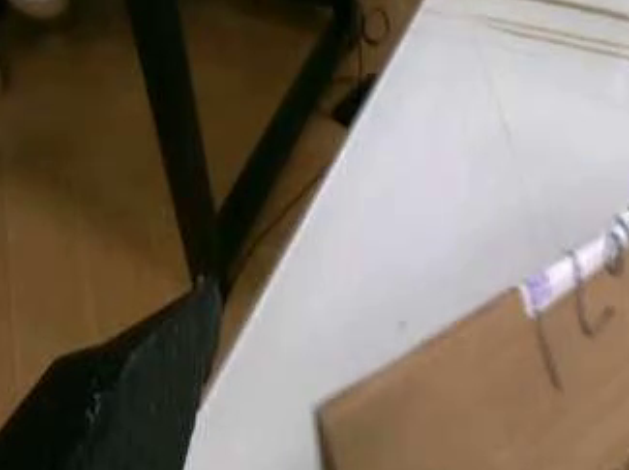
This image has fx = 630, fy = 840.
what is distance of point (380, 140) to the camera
It's 32.5 cm away.
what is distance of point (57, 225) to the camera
It's 142.1 cm away.
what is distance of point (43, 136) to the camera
It's 158.0 cm away.
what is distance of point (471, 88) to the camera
It's 34.2 cm away.
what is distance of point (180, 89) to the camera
It's 100.9 cm away.
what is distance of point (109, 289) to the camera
It's 131.7 cm away.
